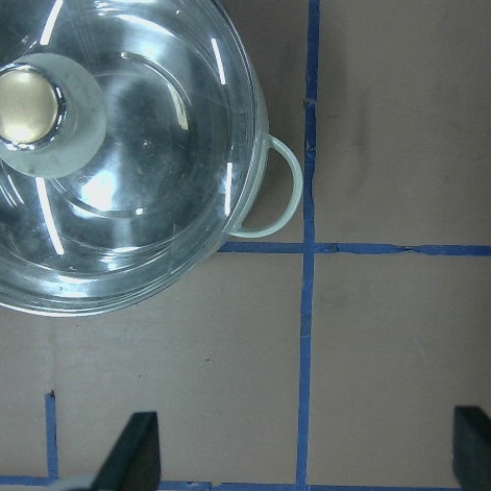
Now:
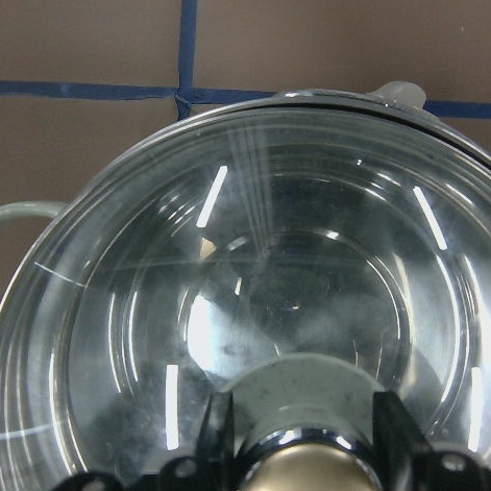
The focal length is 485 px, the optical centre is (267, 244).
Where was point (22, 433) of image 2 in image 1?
out of view
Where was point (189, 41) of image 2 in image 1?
out of view
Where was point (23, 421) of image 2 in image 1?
out of view
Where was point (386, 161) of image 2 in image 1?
out of view
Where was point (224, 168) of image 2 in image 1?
out of view
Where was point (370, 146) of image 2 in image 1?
out of view
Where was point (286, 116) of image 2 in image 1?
out of view
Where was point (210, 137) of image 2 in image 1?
out of view
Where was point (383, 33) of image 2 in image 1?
out of view
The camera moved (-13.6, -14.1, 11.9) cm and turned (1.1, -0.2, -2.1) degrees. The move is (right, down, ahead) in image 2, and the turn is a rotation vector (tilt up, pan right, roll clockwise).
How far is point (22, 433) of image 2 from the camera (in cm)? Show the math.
In image 1: out of view, so can't triangulate
Depth: about 19.3 cm
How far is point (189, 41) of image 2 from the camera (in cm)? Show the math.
In image 1: out of view, so can't triangulate
Depth: about 31.2 cm
